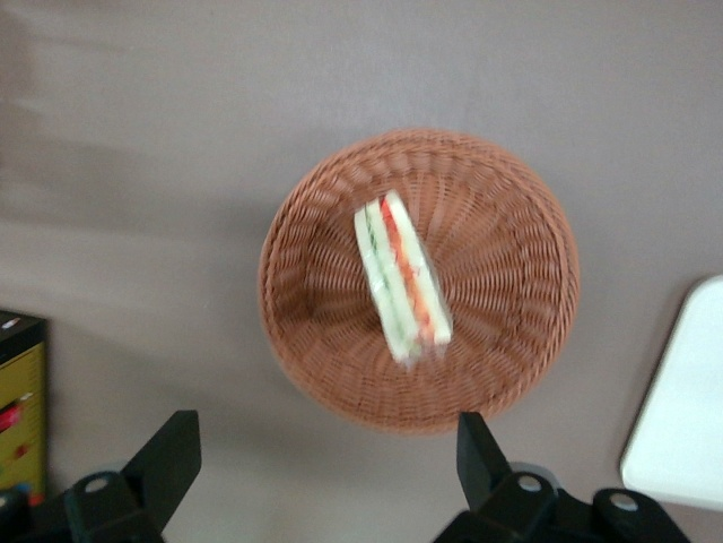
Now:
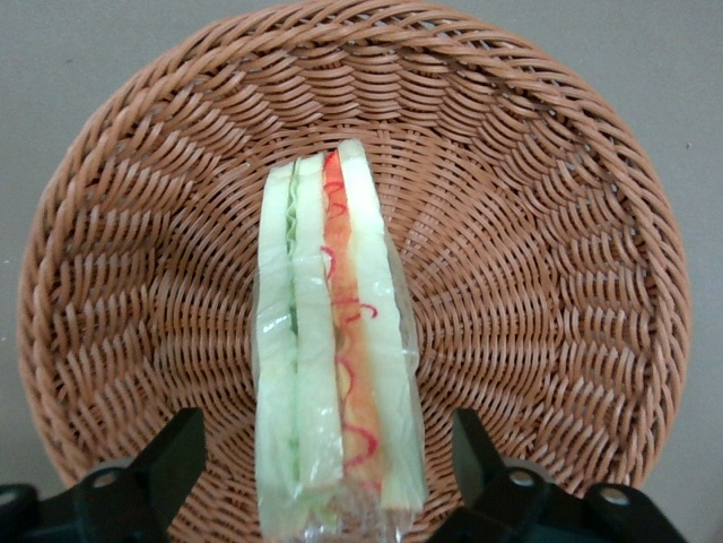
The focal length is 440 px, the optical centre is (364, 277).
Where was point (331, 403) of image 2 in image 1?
[409, 310]
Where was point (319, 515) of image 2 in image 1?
[413, 348]
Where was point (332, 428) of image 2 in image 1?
[411, 318]
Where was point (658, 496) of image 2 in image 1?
[602, 340]
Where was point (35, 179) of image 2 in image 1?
[234, 238]
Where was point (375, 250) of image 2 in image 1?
[413, 246]
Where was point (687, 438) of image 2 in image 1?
[613, 304]
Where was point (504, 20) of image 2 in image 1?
[457, 101]
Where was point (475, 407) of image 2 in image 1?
[483, 309]
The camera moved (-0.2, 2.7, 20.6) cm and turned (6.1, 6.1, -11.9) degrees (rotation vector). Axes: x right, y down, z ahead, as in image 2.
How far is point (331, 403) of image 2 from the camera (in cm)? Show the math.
In image 1: (409, 310)
Lens distortion: small
With the camera's turn undone = (409, 310) rotated by (-6.1, -6.1, 11.9) degrees = (350, 361)
Shift in y = 361 − 403 = -42 px
Pixels from centre = 361 − 277 = 84 px
Depth = (focal length × move down − pixels from centre × move ahead) / shift = (440 × 2.7 − 84 × 20.6) / (-42) = (1188 − 1730.4) / (-42) = -542.4 / (-42) = 12.9 cm
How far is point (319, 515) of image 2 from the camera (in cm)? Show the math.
In image 1: (413, 348)
Lens distortion: small
With the camera's turn undone = (413, 348) rotated by (-6.1, -6.1, 11.9) degrees = (346, 400)
Shift in y = 400 − 515 = -115 px
Pixels from centre = 400 − 277 = 123 px
Depth = (focal length × move down − pixels from centre × move ahead) / shift = (440 × 2.7 − 123 × 20.6) / (-115) = (1188 − 2533.8) / (-115) = -1345.8 / (-115) = 11.7 cm
